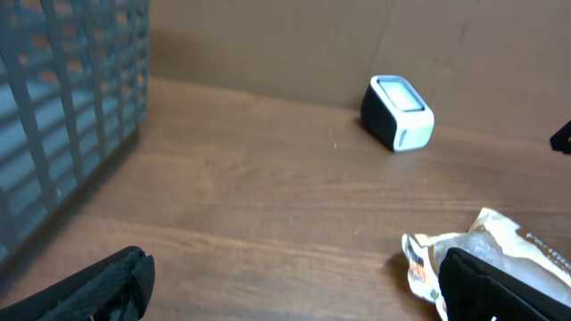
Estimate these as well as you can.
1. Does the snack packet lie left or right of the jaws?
right
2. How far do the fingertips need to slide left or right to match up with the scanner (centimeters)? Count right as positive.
+17.8
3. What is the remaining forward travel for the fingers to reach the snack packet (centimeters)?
13.0
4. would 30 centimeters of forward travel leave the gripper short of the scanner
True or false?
true
